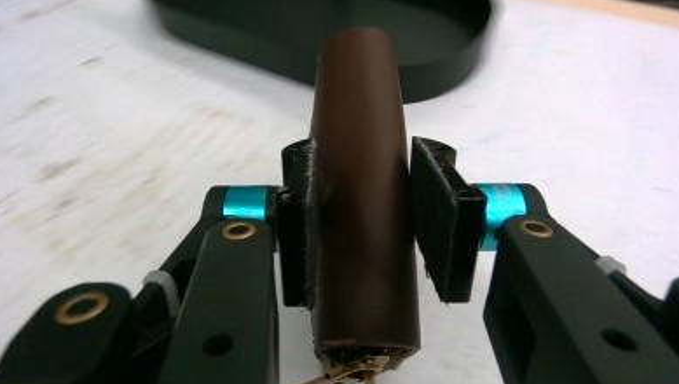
Relative to the camera, the point at (304, 20) sits at a depth of 31.6cm.
From the lens, the point at (411, 330) is about 9.5cm away.
The distance between the lens and the pouch @ (358, 114) is 12.8cm.
